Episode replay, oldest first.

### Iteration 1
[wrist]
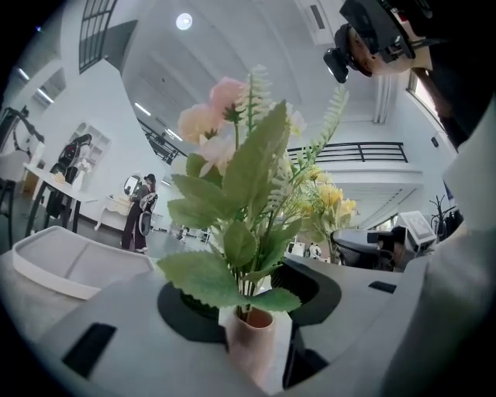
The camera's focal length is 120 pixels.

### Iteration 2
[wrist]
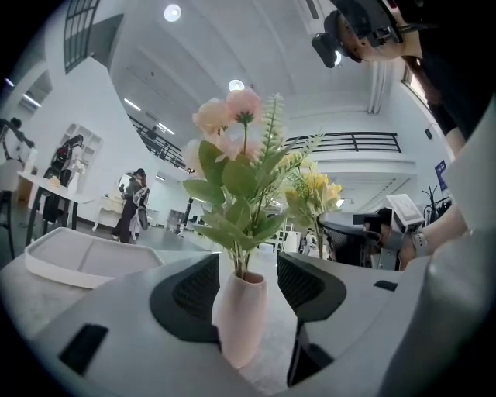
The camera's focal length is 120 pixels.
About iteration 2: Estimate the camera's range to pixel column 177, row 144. 22.2 feet
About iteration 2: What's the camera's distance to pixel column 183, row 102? 13.8 feet
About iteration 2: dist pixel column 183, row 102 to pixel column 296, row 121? 16.8 feet
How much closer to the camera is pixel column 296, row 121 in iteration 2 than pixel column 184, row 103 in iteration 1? 2.6 feet
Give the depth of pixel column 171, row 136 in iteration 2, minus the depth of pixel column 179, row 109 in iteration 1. 5.2 feet
